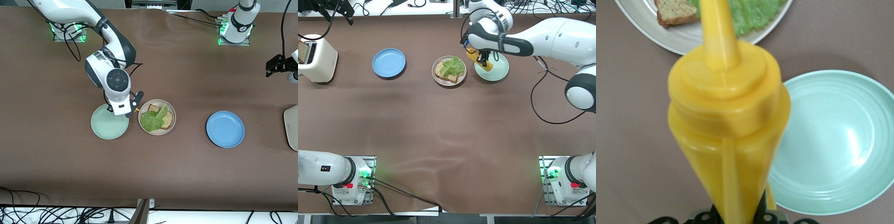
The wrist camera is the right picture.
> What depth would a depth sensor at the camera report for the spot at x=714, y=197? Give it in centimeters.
10.0 cm.
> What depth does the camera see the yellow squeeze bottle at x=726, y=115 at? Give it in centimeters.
7.3 cm.
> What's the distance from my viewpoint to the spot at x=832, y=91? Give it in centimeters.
25.1 cm.
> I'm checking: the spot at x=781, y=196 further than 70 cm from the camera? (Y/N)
N.
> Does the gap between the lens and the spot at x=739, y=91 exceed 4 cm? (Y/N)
Y.
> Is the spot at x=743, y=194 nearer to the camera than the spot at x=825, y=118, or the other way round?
The spot at x=743, y=194.
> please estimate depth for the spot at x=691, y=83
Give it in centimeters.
7.3 cm.
